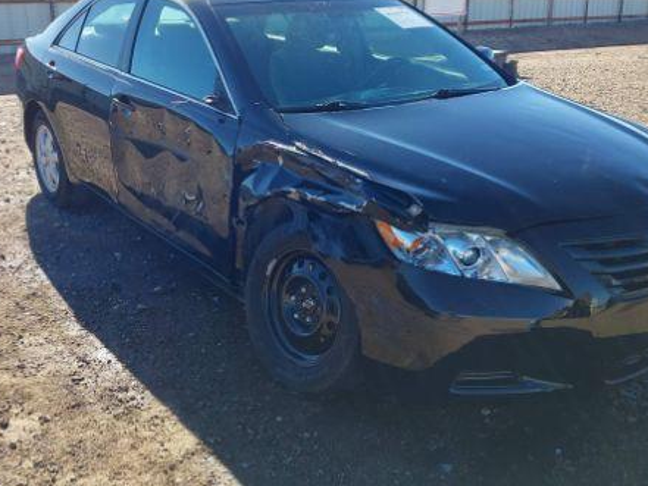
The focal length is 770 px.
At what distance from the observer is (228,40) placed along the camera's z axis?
12.0 ft

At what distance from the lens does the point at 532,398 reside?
270 cm

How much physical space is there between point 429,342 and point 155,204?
197 centimetres

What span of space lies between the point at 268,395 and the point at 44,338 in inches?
51.0

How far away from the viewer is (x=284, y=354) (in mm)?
3224

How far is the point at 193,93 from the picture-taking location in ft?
12.2

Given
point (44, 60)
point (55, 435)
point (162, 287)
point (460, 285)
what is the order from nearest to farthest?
point (460, 285), point (55, 435), point (162, 287), point (44, 60)

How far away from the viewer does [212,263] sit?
12.1 feet

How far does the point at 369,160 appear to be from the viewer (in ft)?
9.63

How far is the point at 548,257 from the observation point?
263 centimetres

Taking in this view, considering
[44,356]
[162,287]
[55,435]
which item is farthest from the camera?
[162,287]

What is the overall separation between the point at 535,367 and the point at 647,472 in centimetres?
67

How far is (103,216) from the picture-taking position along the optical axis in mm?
5625

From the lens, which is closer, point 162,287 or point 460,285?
point 460,285

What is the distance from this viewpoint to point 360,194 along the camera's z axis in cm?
281

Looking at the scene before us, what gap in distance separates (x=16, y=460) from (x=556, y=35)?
2733cm

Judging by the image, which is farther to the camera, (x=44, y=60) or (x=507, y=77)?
(x=44, y=60)

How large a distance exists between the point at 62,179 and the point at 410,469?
140 inches

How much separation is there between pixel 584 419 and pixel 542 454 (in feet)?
1.04

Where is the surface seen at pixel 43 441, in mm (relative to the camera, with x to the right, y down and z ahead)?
(-1106, 780, 3100)

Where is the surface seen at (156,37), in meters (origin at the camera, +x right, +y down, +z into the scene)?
(-0.91, -1.12, 4.16)

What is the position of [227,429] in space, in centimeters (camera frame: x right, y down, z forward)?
(-39, 75, 316)
